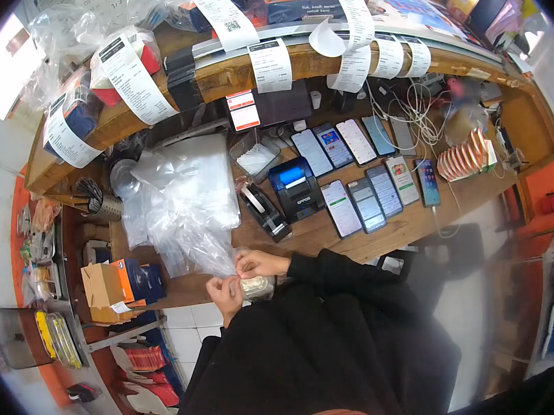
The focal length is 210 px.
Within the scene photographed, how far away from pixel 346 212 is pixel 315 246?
0.136 m

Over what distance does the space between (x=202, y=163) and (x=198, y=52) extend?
389mm

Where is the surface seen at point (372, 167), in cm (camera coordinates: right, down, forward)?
(30.1, -12.7, 61.9)

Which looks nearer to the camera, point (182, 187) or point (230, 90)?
point (230, 90)

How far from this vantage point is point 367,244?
22.45 inches

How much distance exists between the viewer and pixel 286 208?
1.810 feet

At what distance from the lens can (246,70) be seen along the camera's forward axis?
271 millimetres

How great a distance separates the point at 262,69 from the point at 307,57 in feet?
0.250

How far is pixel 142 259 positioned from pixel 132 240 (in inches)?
3.15

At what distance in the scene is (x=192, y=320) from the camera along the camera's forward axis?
131.2cm

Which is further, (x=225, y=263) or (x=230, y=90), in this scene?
(x=225, y=263)

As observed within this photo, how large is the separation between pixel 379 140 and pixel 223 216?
552mm

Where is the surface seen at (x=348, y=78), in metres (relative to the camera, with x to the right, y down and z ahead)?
(0.124, -0.224, 0.306)

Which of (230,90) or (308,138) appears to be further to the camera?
(308,138)

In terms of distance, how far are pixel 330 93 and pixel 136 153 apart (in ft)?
2.353

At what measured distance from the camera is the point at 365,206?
0.593 meters

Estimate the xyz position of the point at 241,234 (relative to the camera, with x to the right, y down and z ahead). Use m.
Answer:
(-0.100, 0.077, 0.599)

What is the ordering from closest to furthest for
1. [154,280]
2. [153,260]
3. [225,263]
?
[225,263], [154,280], [153,260]

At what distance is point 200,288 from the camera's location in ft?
1.866

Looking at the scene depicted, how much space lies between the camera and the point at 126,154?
607 millimetres

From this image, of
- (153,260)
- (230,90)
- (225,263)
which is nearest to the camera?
(230,90)

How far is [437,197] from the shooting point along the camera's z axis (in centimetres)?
58.1

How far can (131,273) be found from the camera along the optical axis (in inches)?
18.29
